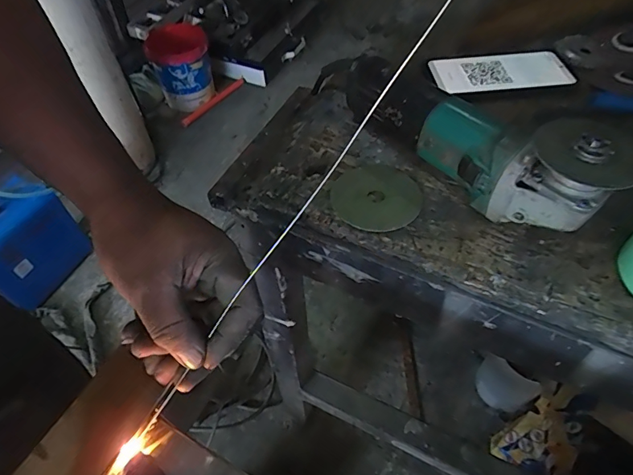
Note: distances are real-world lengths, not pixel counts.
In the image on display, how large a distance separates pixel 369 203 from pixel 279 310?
0.736 feet

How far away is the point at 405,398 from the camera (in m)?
1.02

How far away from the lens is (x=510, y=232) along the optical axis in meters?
0.39

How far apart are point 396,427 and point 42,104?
699 mm

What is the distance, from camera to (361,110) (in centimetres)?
44.9

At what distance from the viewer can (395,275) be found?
395 mm

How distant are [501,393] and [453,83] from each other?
69.4cm

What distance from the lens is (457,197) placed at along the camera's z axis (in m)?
0.41

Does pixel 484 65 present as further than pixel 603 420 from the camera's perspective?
No

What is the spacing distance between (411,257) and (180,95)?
1350mm

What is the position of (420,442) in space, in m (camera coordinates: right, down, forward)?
(0.173, 0.339, 0.742)

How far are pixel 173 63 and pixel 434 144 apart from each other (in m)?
1.26

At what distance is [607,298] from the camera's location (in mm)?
349

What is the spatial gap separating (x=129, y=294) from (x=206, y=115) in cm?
140.4

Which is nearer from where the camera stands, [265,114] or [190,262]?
[190,262]

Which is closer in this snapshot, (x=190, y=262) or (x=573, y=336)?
(x=190, y=262)

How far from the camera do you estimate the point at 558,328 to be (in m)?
0.35

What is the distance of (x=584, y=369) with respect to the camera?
36.7cm

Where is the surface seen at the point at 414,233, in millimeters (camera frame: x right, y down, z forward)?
(84, -4, 387)

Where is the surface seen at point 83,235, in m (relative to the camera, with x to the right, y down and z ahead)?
(-0.619, -0.005, 1.190)

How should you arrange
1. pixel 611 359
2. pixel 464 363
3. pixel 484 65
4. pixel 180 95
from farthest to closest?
pixel 180 95 > pixel 464 363 > pixel 484 65 > pixel 611 359

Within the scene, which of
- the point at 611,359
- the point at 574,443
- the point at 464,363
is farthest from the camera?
the point at 464,363

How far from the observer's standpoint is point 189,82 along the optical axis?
1478mm
